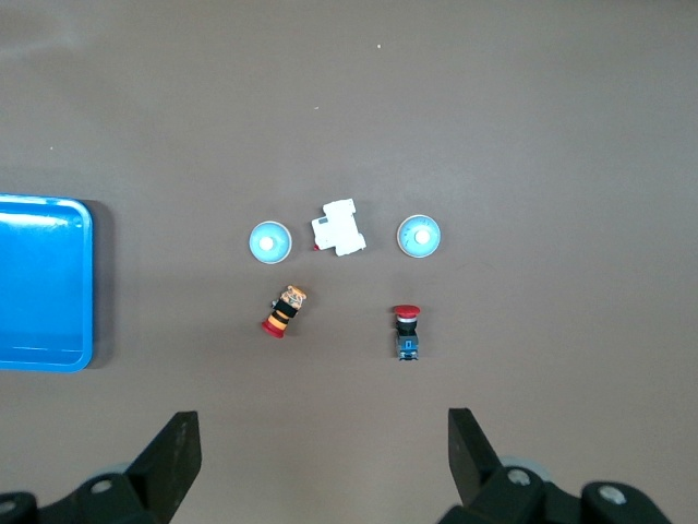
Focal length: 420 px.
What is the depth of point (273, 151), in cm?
63.4
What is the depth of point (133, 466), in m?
0.113
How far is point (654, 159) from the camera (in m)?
0.633
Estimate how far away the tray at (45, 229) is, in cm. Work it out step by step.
Real size ~ 26.1 cm
Edges: (46, 197), (46, 370)
Size in the image = 370 - 197 = 173 px
Depth = focal length * real size / size in the image = 420 * 26.1 / 173 = 63.4 cm
